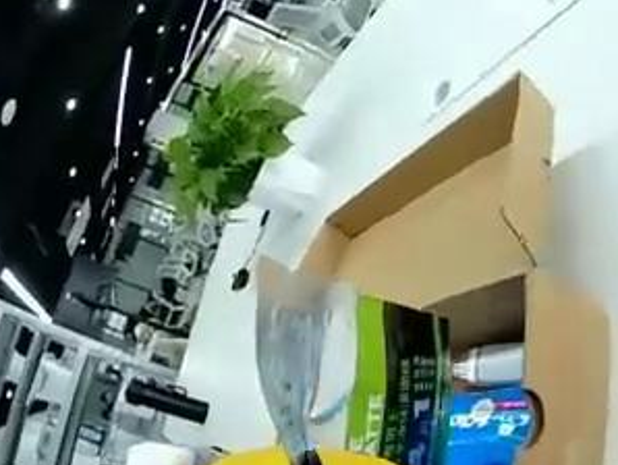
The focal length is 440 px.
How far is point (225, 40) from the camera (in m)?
5.301
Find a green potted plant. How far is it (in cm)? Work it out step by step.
Position in the image: (235, 133)
Endpoints: (179, 200), (273, 87)
Size in pixels = sqrt((273 - 179)^2 + (200 - 87)^2) = 147 px
Physical size: about 30.7 cm
Depth = focal length * physical size / size in pixels = 440 * 30.7 / 147 = 91.9 cm
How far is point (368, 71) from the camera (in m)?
0.904
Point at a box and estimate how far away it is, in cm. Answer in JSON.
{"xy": [446, 233], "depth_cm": 31.5}
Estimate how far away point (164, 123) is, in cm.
558.1
